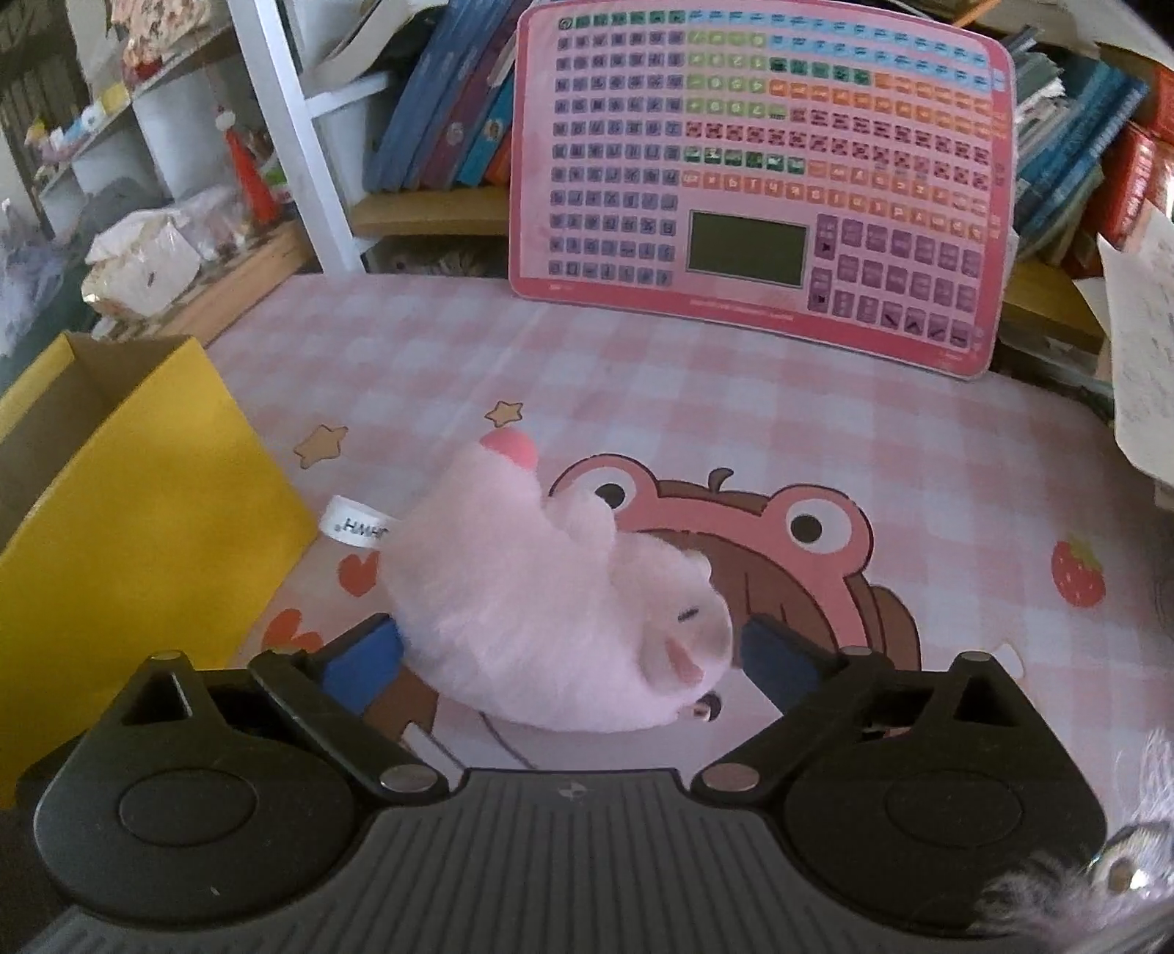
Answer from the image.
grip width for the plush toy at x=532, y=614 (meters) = 0.065
